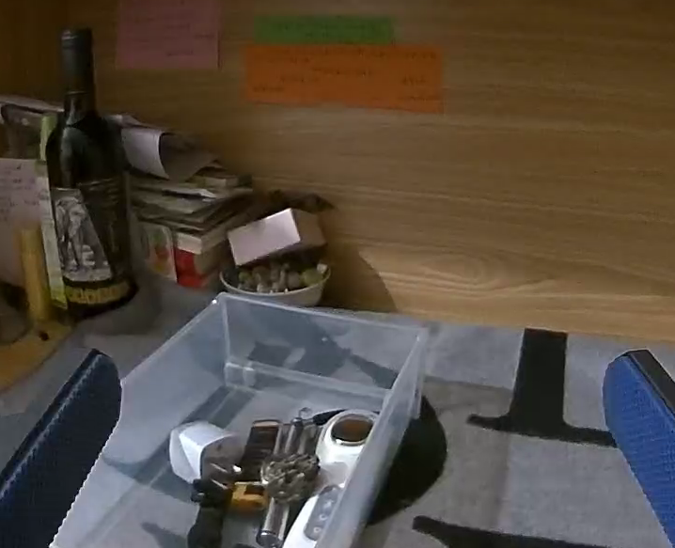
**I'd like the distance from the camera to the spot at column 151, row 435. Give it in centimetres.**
37.9 cm

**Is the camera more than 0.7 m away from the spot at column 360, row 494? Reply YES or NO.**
NO

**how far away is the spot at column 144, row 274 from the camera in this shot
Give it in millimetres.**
551 mm

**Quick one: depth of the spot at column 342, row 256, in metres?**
0.603 m

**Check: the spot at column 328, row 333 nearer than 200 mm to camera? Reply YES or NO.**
NO

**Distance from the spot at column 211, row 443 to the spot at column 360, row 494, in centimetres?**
9.8 cm

